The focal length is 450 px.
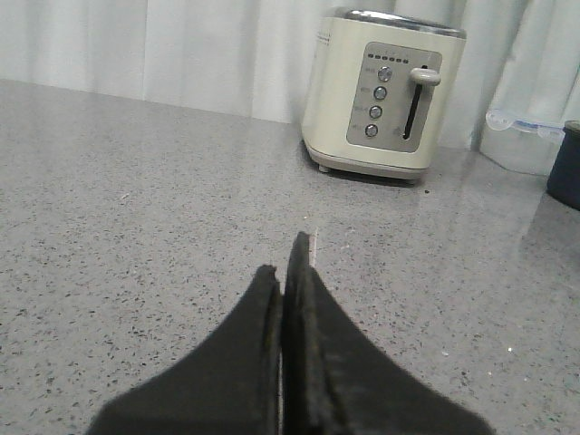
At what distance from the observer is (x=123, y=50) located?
0.709m

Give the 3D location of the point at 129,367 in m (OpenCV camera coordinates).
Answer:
(-0.076, 0.079, 0.211)

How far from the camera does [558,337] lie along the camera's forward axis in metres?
0.288

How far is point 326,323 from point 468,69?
0.714 m

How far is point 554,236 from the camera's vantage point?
450 mm

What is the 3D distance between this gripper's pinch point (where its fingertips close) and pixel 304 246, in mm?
25

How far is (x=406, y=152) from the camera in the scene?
502mm

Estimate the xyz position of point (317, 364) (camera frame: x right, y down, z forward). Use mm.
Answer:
(4, 26, 69)

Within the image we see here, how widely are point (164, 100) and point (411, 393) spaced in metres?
0.736

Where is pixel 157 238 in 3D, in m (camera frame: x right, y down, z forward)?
(-0.097, 0.029, 0.327)

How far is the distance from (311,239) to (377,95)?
19.9cm

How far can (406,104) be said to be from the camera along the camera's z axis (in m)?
0.482

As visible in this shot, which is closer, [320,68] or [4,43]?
[320,68]

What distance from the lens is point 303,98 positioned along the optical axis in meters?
0.745

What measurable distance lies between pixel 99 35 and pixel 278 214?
0.495 m

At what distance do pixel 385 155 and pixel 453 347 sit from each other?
10.83 inches

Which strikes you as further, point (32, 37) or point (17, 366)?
point (32, 37)

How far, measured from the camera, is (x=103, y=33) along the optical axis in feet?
2.297

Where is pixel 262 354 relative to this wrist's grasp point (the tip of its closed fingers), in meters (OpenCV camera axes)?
(-0.004, -0.008, -0.045)

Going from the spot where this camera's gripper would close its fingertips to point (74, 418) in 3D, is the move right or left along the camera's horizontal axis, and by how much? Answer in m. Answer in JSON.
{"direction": "left", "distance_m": 0.087}

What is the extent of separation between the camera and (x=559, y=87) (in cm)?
73.3

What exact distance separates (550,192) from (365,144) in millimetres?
273

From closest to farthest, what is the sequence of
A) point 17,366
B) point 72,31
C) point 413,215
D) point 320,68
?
point 17,366 → point 413,215 → point 320,68 → point 72,31

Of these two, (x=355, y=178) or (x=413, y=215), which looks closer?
(x=413, y=215)

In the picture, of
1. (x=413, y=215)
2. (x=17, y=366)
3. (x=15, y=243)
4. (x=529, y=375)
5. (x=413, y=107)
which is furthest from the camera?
(x=413, y=107)

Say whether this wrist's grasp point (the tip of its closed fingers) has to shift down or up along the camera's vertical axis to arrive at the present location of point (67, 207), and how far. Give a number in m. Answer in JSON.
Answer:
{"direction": "up", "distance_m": 0.027}

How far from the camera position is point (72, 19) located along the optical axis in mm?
693
